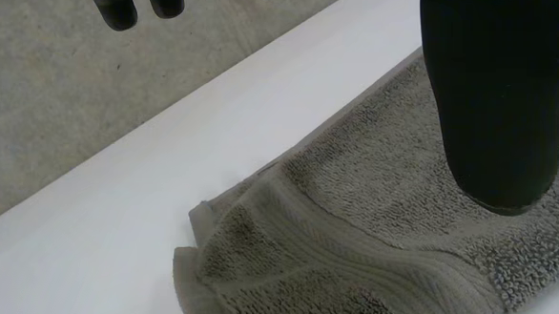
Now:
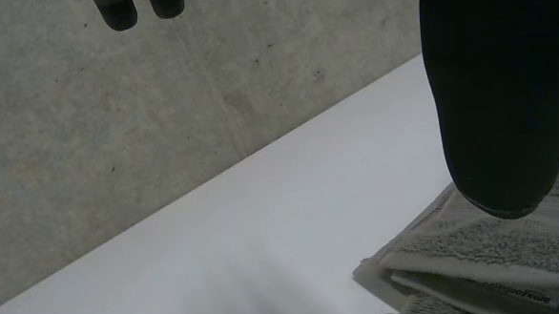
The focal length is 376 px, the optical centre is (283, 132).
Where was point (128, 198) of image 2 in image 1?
[136, 95]
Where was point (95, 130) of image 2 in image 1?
[96, 25]
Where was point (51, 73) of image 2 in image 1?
out of view
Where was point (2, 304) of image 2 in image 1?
[28, 197]
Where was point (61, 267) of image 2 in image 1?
[79, 163]
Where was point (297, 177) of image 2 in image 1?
[305, 61]
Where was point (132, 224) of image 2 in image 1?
[142, 122]
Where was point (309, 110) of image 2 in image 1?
[313, 5]
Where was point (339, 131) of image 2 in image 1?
[345, 19]
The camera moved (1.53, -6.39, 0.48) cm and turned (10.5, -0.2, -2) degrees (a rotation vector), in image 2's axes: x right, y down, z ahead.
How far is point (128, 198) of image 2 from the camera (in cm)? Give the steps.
Match in image 1: (136, 95)
Lens distortion: small
Corrected for the turn = (136, 95) rotated by (-10.5, 0.2, 2) degrees = (138, 159)
Shift in y = 159 - 198 = -39 px
Pixels from centre = 159 - 132 = 27 px
Depth = (focal length * move down - pixels from centre * move ahead) / shift = (376 * (-6.39) - 27 * 0.48) / (-39) = (-2402.64 - 12.96) / (-39) = -2415.6 / (-39) = 61.9 cm
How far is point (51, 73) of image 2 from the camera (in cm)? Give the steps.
Match in image 1: out of view, so can't triangulate
Depth by eye: about 55.6 cm
